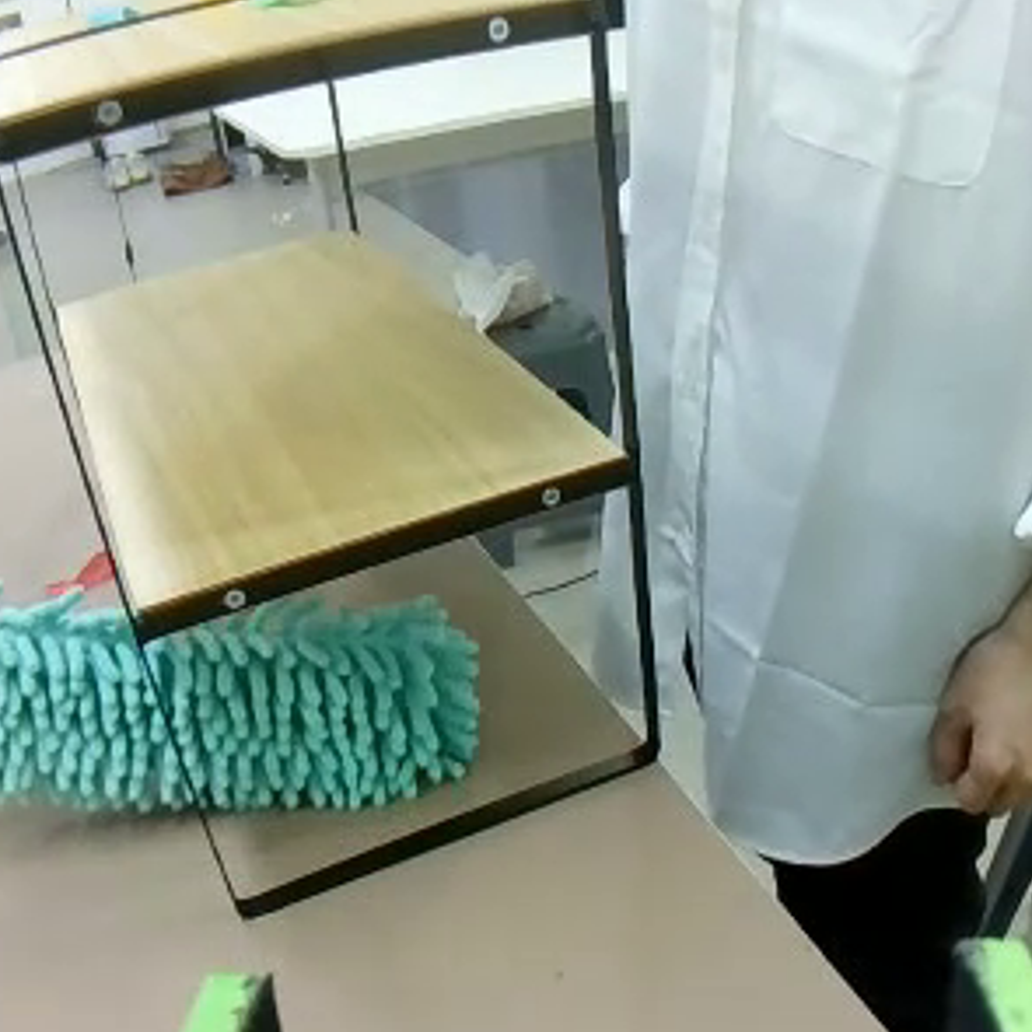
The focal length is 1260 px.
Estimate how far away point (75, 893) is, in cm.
54.7
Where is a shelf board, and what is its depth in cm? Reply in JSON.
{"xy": [295, 421], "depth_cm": 55.3}
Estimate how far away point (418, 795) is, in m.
0.58
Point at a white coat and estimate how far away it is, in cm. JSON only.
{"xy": [988, 96], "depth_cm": 51.4}
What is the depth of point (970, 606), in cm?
64.6
